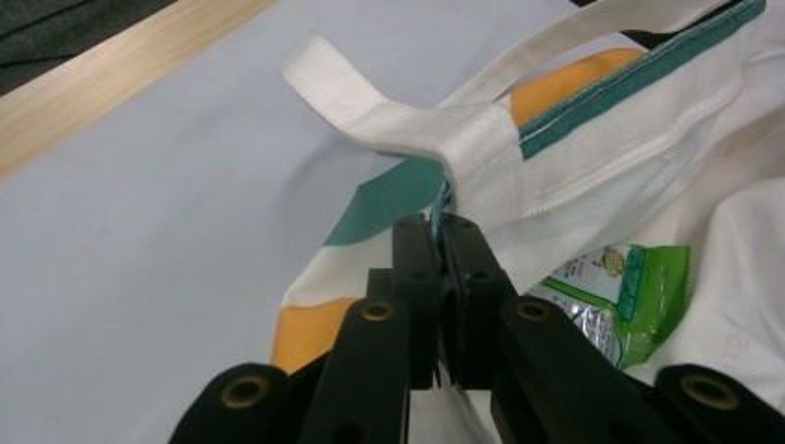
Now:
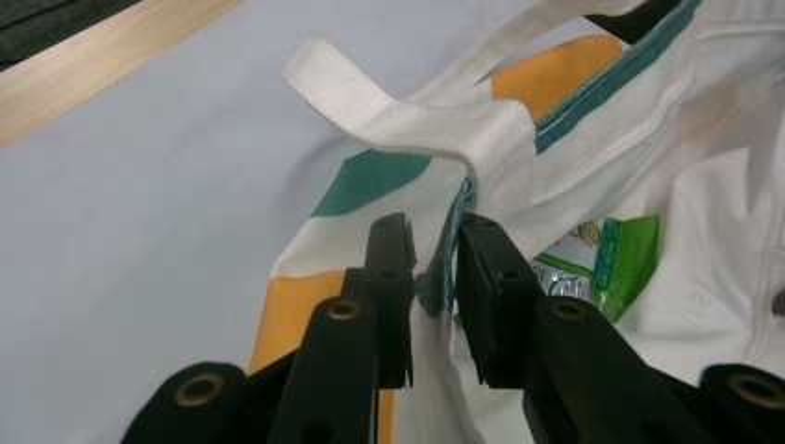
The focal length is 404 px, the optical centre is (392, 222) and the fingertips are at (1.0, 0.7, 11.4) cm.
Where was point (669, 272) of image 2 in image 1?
[704, 312]
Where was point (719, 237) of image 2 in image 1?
[761, 272]
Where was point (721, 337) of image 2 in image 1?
[762, 383]
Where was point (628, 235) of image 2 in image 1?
[654, 264]
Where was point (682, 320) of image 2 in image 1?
[718, 364]
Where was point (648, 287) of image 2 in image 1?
[680, 327]
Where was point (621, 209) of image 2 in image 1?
[647, 236]
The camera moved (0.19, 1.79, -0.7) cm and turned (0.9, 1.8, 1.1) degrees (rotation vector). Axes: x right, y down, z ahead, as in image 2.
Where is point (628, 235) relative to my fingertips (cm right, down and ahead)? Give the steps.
Match in image 1: (654, 264)
Lens distortion: small
Corrected for the turn = (654, 264) rotated by (-0.9, -1.8, -1.1) degrees = (638, 265)
Parallax in y = 265 - 235 = 30 px
Pixels from centre = 265 - 222 = 43 px
Depth = (focal length × move down - pixels from centre × move ahead) / parallax = (404 × 1.79 - 43 × (-0.7)) / 30 = (723.16 - (-30.1)) / 30 = 753.26 / 30 = 25.1 cm
Right of the camera = (x - centre x) × depth / focal length = (628 - 392) × 25.1 / 404 = 14.7 cm
Down from the camera = (y - centre y) × depth / focal length = (235 - 222) × 25.1 / 404 = 0.8 cm
From the fingertips = (right, down, depth) - fingertips = (14.7, 0.8, 25.1) - (1.0, 0.7, 11.4) = (13.7, 0.1, 13.7) cm
Between the fingers? no
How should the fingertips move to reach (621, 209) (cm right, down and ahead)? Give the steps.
Match in image 1: (647, 236)
Lens distortion: small
Corrected for the turn = (647, 236) rotated by (-0.9, -1.8, -1.1) degrees = (630, 237)
Parallax in y = 237 - 209 = 28 px
Pixels from centre = 237 - 222 = 15 px
Depth = (focal length × move down - pixels from centre × move ahead) / parallax = (404 × 1.79 - 15 × (-0.7)) / 28 = (723.16 - (-10.5)) / 28 = 733.66 / 28 = 26.2 cm
Right of the camera = (x - centre x) × depth / focal length = (621 - 392) × 26.2 / 404 = 14.9 cm
Down from the camera = (y - centre y) × depth / focal length = (209 - 222) × 26.2 / 404 = -0.8 cm
From the fingertips = (right, down, depth) - fingertips = (14.9, -0.8, 26.2) - (1.0, 0.7, 11.4) = (13.9, -1.5, 14.8) cm
Between the fingers? no
